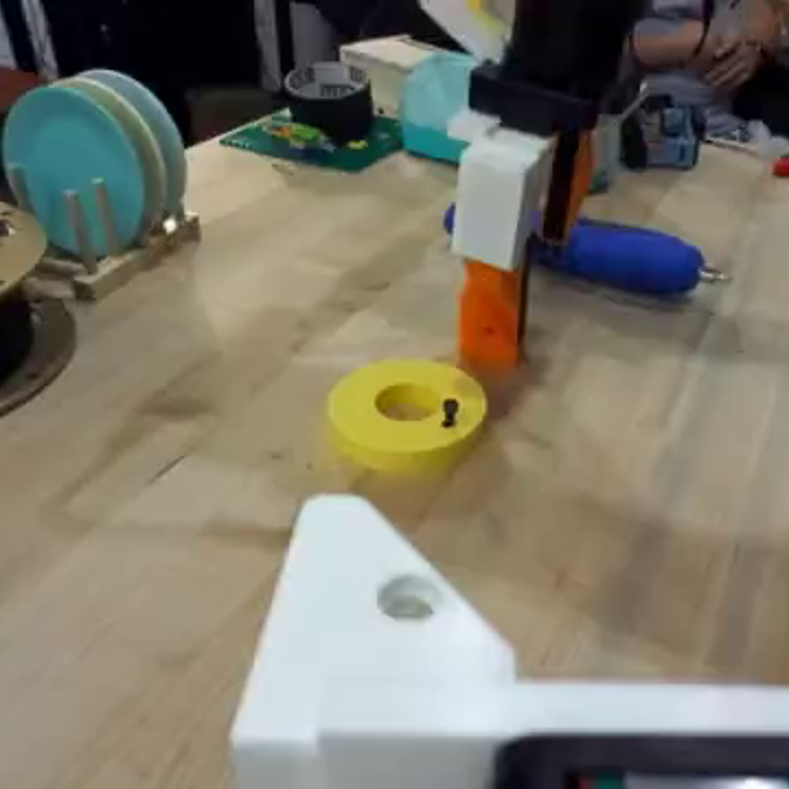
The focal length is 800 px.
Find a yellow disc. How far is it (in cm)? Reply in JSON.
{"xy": [408, 406], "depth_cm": 46.9}
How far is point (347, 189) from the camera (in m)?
0.746
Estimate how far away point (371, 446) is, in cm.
41.9
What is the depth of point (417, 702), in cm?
10.4
